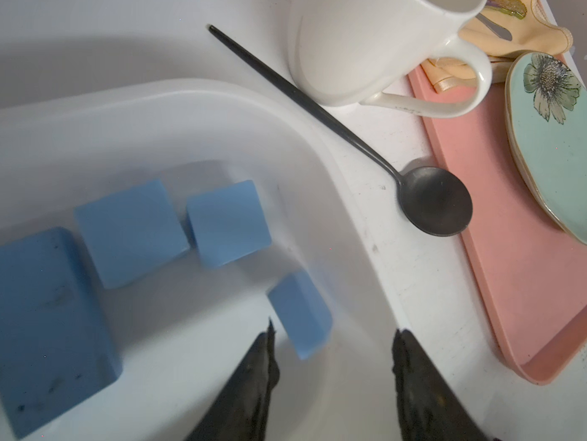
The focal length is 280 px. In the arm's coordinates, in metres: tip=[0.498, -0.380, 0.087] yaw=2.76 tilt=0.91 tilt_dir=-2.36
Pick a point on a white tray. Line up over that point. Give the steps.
White tray: pixel (324, 163)
Spot straight below the gripper: (289, 327)
Error right in the image: about -0.002 m
Error up in the image: about 0.062 m
Image right, in the arm's axes = (cos(yaw), sin(yaw)) = (cos(2.76), sin(2.76)) = (-0.928, 0.372)
Image up, in the arm's axes = (-sin(yaw), cos(yaw)) = (-0.372, -0.928)
Move = error right * image right + error up * image up = -0.002 * (-0.928, 0.372) + 0.062 * (-0.372, -0.928) = (-0.021, -0.058) m
Goal = tip + move = (0.498, -0.380) + (-0.021, -0.058) = (0.477, -0.438) m
Length of the move = sqrt((-0.021)^2 + (-0.058)^2) = 0.062 m
Lined up already (within 0.02 m)? 0.062 >= 0.02, so no
